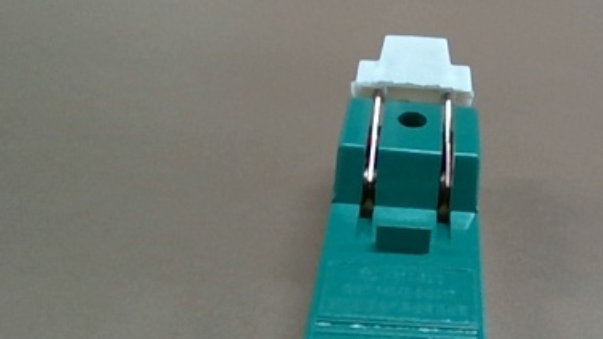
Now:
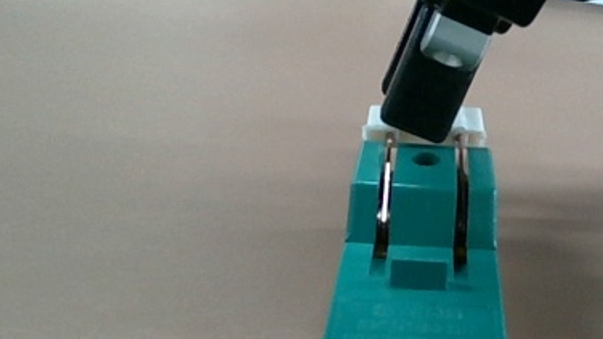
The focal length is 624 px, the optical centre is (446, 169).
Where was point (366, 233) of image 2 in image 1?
[352, 194]
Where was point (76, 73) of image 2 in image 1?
[60, 6]
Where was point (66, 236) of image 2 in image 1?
[60, 185]
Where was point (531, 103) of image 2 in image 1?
[524, 40]
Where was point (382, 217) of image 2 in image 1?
[368, 176]
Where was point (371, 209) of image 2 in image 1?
[357, 170]
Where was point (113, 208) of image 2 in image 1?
[104, 154]
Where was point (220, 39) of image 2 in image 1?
out of view
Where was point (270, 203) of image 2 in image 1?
[259, 149]
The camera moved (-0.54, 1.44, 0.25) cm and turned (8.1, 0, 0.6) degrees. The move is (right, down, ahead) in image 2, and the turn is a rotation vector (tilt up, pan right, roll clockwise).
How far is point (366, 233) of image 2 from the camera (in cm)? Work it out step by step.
In image 1: (352, 194)
Lens distortion: small
Without the rotation = (352, 194) rotated by (-8.1, 0, -0.6) degrees = (351, 284)
Shift in y = 284 − 233 = 51 px
Pixels from centre = 284 − 169 = 115 px
Depth = (focal length × move down − pixels from centre × move ahead) / shift = (624 × 1.44 − 115 × 0.25) / 51 = (898.56 − 28.75) / 51 = 869.81 / 51 = 17.1 cm
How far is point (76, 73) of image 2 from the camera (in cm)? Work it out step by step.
In image 1: (60, 6)
Lens distortion: small
Without the rotation = (60, 6) rotated by (-8.1, 0, -0.6) degrees = (69, 101)
Shift in y = 101 − 73 = 28 px
Pixels from centre = 101 − 169 = -68 px
Depth = (focal length × move down − pixels from centre × move ahead) / shift = (624 × 1.44 − (-68) × 0.25) / 28 = (898.56 − (-17)) / 28 = 915.56 / 28 = 32.7 cm
